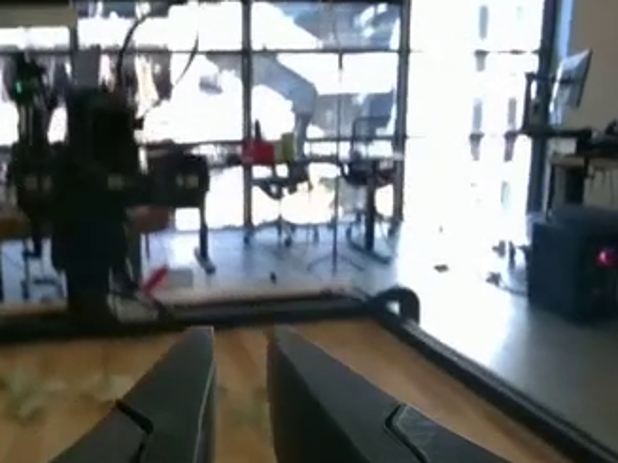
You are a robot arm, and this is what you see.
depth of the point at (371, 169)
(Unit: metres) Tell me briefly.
4.67 m or so.
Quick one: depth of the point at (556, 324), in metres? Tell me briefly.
Roughly 3.48 m from the viewpoint.
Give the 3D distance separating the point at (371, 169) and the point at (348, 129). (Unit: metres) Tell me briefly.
Around 0.35 m.
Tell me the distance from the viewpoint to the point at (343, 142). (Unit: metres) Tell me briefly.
4.69 m, roughly.
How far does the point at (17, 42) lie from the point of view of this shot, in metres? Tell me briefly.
Around 3.90 m.
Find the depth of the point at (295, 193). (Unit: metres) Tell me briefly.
It's roughly 4.52 m from the lens.
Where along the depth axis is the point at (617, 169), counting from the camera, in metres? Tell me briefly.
Somewhere near 3.33 m.
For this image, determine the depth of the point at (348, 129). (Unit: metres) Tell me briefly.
Around 4.73 m.
